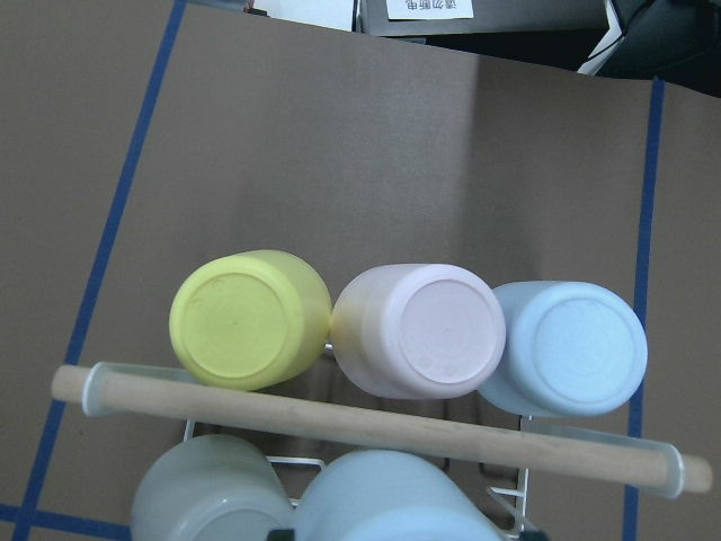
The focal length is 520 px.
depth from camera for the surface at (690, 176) 420mm.
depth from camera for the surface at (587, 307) 224mm.
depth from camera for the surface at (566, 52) 515mm.
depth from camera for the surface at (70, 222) 385mm.
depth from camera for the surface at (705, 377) 385mm.
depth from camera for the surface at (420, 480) 156mm.
